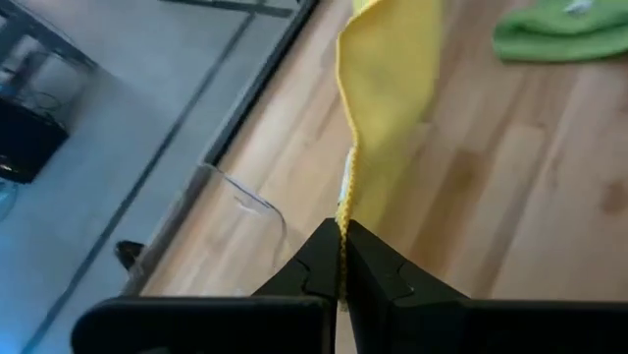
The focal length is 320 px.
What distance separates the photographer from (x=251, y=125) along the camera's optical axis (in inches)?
20.03

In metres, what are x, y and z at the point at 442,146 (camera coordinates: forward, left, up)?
(0.383, -0.151, 0.041)

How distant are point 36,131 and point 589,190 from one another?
9.903ft

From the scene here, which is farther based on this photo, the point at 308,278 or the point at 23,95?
the point at 23,95

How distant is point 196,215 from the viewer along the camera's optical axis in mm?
479

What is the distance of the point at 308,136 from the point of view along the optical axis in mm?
460

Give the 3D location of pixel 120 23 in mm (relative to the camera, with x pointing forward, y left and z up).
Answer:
(2689, 1680, 1342)

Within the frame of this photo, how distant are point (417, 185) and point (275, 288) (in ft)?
1.109

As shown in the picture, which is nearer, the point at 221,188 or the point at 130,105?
the point at 221,188

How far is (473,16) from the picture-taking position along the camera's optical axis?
1.433ft

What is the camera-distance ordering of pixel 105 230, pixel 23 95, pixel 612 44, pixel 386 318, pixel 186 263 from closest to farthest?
pixel 386 318
pixel 612 44
pixel 186 263
pixel 105 230
pixel 23 95

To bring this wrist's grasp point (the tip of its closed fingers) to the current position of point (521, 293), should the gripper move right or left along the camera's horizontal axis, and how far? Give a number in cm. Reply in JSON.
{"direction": "right", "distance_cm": 18.5}

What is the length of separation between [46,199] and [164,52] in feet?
4.225

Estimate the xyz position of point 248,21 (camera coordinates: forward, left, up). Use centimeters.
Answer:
(209.5, 45.0, 105.3)

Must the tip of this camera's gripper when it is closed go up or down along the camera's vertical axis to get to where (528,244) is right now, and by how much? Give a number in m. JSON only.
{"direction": "down", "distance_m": 0.044}

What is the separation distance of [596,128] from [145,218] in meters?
1.878

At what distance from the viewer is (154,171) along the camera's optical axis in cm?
185.1

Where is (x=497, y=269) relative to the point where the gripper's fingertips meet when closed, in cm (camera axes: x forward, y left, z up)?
(20.3, -17.0, -7.0)

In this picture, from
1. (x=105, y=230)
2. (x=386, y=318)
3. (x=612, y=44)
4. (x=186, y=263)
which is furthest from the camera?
(x=105, y=230)

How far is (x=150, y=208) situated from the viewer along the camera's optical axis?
174.2 cm

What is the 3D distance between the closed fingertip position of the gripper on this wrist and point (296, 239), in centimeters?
30.3

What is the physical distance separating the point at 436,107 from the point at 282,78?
0.255 meters

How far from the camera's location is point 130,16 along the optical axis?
8.769 ft

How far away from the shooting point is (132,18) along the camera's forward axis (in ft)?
8.656

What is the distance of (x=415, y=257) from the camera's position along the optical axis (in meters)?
0.346

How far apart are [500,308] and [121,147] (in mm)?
2404

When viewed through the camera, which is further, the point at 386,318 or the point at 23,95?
the point at 23,95
